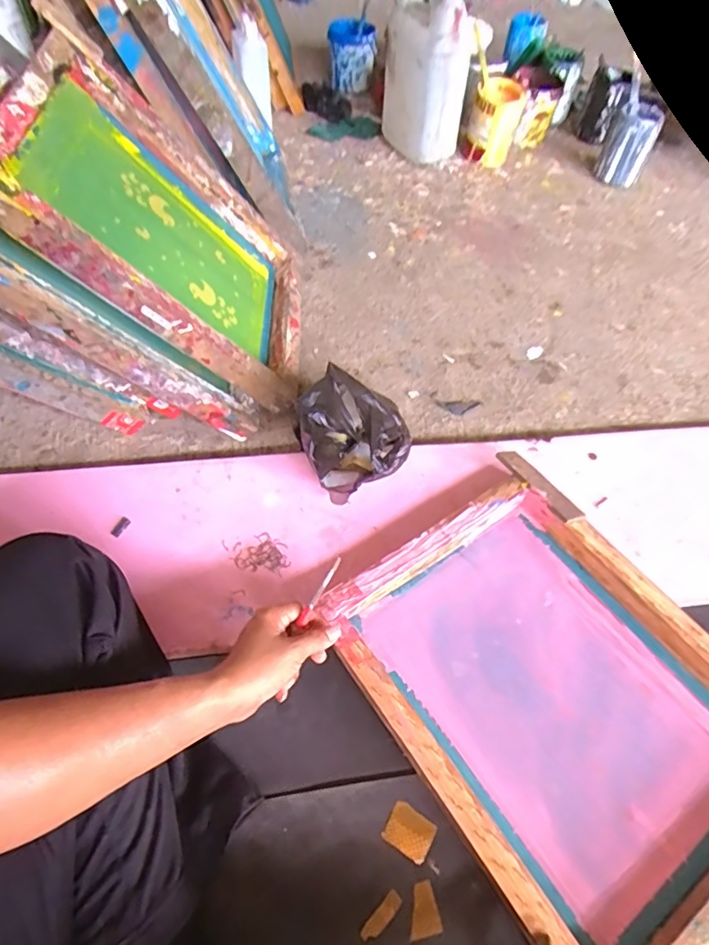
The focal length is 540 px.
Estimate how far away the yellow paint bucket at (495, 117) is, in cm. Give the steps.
Opposite edges: (508, 77), (482, 166)
True size: about 20.4 cm
Apparent size = sqrt((508 - 482)^2 + (166 - 77)^2) = 93 px
Depth = focal length * true size / apparent size = 540 * 20.4 / 93 = 118.5 cm
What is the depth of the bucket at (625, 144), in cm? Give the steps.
Opposite edges: (646, 101), (610, 186)
True size: about 21.1 cm
Apparent size = sqrt((646 - 610)^2 + (186 - 101)^2) = 92 px
Depth = focal length * true size / apparent size = 540 * 21.1 / 92 = 123.8 cm
